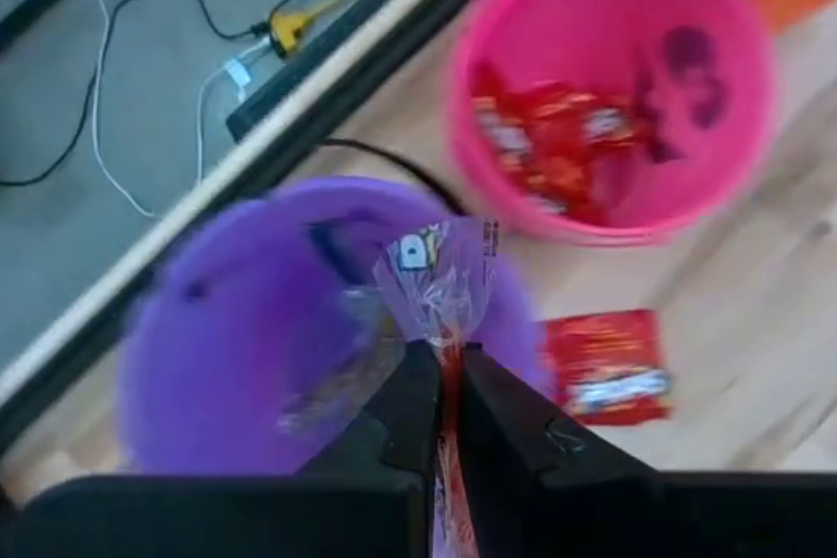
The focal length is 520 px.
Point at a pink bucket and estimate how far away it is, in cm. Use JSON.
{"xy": [668, 45], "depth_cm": 27.8}
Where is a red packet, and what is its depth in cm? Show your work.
Location: (604, 357)
Edge pixels: (602, 315), (616, 423)
Span in pixels = sqrt((616 - 602)**2 + (423 - 315)**2) = 109 px
Actual span ~ 6.9 cm
Distance = focal length * actual span / span in pixels = 520 * 6.9 / 109 = 32.9 cm
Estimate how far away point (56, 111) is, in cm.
125.1
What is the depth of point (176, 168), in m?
1.22
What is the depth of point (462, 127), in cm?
23.8
